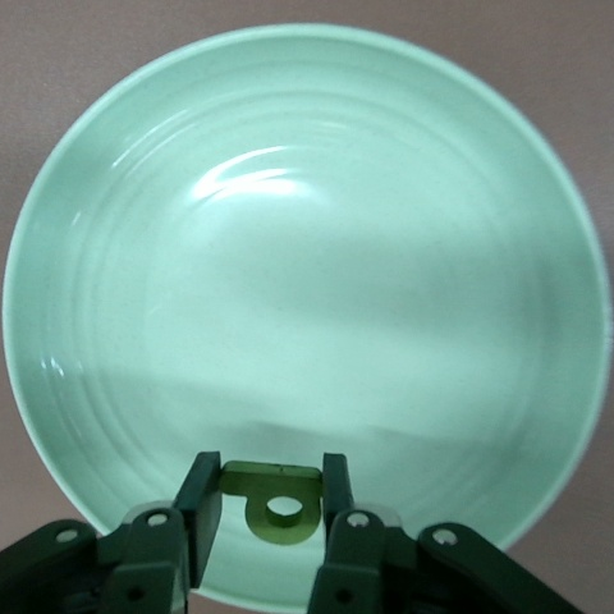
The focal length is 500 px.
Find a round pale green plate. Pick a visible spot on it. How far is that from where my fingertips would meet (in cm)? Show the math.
Where the fingertips would meet: at (269, 500), depth ~ 16.4 cm
Round pale green plate: at (301, 246), depth ~ 17.8 cm
Ahead = object depth - fingertip depth = 17.8 - 16.4 = 1.4 cm
Right of the fingertips ~ 1.0 cm
Down from the fingertips ~ -8.6 cm
Total distance = sqrt(ahead**2 + right**2 + down**2) = sqrt(1.4**2 + 1.0**2 + (-8.6)**2) = 8.8 cm
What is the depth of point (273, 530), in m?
0.15
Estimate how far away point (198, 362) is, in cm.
19.0
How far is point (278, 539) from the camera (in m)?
0.15
